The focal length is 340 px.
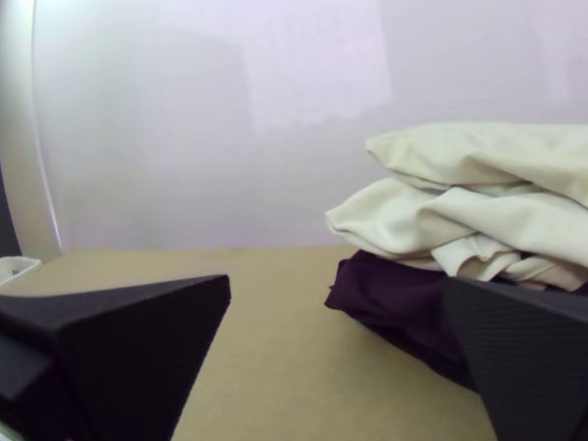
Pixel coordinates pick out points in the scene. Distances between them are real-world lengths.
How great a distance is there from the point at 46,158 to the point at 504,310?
1.397 m

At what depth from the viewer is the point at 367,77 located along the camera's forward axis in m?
0.598

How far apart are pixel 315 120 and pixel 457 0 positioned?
373 mm

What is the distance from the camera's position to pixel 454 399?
20.8cm

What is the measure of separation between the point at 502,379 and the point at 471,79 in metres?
0.620

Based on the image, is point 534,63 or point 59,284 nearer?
point 534,63

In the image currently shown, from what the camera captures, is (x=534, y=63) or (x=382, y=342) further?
(x=534, y=63)

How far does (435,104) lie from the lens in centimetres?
57.0

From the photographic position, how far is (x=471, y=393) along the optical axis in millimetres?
207

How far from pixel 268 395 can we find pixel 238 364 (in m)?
0.058

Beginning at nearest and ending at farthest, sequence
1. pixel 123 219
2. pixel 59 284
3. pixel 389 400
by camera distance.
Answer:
1. pixel 389 400
2. pixel 59 284
3. pixel 123 219

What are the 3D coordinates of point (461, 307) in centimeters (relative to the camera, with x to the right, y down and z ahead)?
(4.8, 2.7, 9.0)

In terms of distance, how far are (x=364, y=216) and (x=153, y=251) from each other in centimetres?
58.2

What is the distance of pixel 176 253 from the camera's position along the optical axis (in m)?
0.687

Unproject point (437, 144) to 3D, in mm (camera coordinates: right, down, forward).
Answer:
(116, -62, 256)

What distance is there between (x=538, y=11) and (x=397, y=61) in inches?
12.41

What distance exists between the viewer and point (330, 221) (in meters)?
0.320

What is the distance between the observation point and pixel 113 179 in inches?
35.35

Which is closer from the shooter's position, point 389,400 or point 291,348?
point 389,400

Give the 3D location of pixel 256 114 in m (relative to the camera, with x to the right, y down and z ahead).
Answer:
(-0.083, -0.221, 0.696)

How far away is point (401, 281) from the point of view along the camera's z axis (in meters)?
0.239

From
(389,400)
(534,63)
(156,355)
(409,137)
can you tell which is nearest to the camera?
(156,355)

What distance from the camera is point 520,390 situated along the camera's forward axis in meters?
0.057
